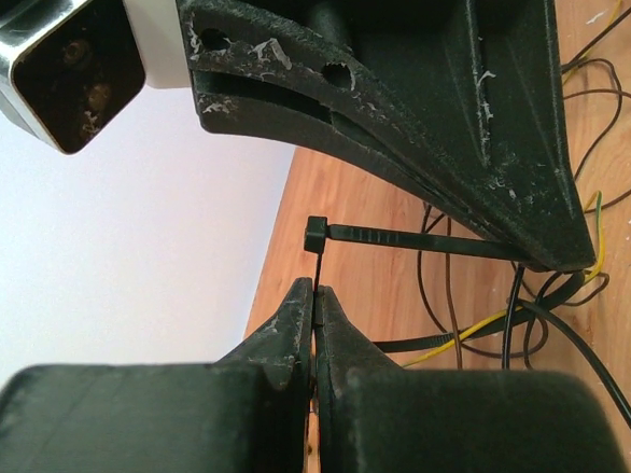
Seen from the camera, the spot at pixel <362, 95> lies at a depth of 0.11m.
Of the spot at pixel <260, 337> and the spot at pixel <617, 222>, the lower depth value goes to the spot at pixel <260, 337>.
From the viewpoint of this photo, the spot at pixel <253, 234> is 0.71m away.
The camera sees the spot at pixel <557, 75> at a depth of 0.11m.
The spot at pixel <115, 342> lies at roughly 0.56m from the camera.
